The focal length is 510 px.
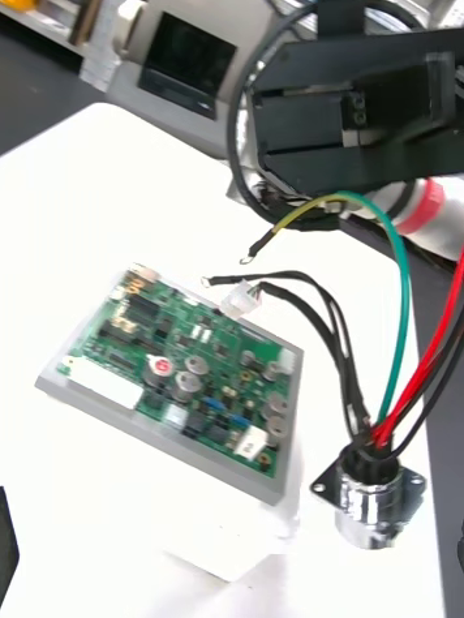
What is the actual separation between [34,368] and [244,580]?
0.288 meters

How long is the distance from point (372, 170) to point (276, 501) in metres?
0.244

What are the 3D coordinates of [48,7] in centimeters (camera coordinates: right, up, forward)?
(-91.1, 150.2, 245.1)

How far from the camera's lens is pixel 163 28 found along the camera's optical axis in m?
1.797

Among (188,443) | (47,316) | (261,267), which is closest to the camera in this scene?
(188,443)

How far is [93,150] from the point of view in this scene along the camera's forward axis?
0.868 m

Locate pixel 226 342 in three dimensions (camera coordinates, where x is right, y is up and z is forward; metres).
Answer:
(-0.005, -0.029, 0.458)

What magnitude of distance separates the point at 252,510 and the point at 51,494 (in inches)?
7.38

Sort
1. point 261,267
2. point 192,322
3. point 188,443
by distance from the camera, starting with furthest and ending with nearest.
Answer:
1. point 261,267
2. point 192,322
3. point 188,443

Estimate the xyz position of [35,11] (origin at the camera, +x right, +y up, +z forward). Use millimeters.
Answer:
(-977, 1483, 2456)

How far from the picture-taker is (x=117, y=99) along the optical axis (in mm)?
1611

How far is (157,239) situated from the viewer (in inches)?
30.29

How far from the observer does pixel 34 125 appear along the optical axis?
6.743 feet

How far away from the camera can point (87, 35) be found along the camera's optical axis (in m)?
2.425

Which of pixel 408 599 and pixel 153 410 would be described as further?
pixel 408 599

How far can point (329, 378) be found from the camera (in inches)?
28.22

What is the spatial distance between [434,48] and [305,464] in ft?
1.572

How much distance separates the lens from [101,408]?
0.360 m

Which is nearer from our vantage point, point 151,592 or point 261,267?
point 151,592

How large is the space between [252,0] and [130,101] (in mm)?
584

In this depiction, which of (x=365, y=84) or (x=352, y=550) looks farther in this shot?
(x=352, y=550)

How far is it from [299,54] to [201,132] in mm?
1539

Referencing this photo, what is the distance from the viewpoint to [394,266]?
3.456 ft
